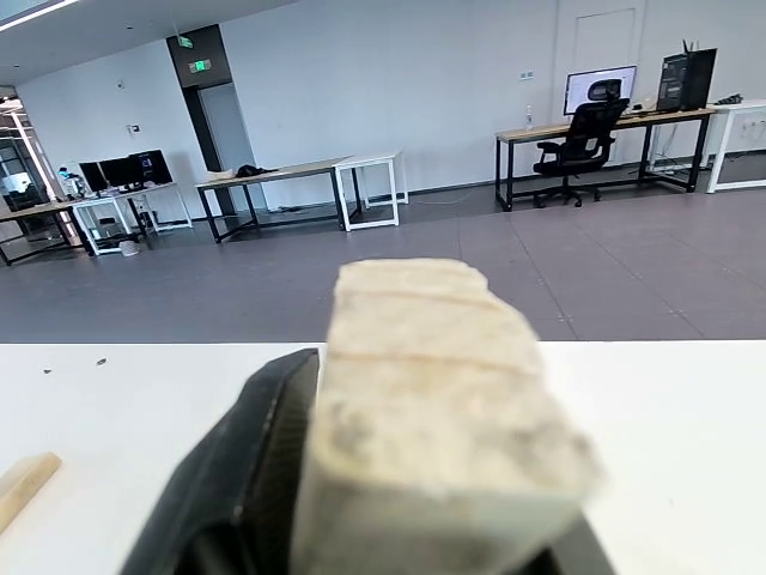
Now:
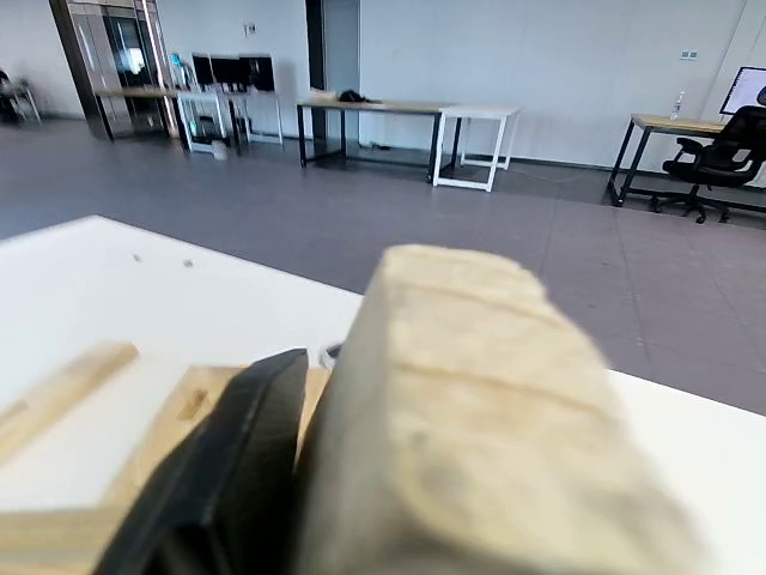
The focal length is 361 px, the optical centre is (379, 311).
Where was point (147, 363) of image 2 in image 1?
[74, 469]
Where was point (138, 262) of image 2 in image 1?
[48, 375]
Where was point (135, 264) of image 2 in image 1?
[45, 377]
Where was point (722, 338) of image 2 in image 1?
[623, 296]
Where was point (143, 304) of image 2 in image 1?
[58, 413]
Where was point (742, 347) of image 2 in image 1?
[642, 299]
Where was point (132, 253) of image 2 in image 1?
[40, 368]
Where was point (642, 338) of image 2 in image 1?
[560, 315]
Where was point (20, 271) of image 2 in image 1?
out of view
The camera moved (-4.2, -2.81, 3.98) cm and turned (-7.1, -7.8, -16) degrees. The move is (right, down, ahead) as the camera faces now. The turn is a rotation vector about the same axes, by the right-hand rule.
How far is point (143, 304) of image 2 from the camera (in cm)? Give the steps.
Match in image 1: (58, 413)
Lens distortion: small
Corrected for the turn = (58, 413) rotated by (7.1, 7.8, 16) degrees = (132, 284)
Parallax in y = 284 - 304 = -20 px
Pixels from centre = 284 - 311 = -27 px
Depth = (focal length · move down - pixels from centre · move ahead) / parallax = (361 · (-2.81) - (-27) · 3.98) / (-20) = (-1014.41 - (-107.46)) / (-20) = -906.95 / (-20) = 45.3 cm
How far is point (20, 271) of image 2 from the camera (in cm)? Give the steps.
Match in image 1: out of view, so can't triangulate
Depth ≈ 52.0 cm
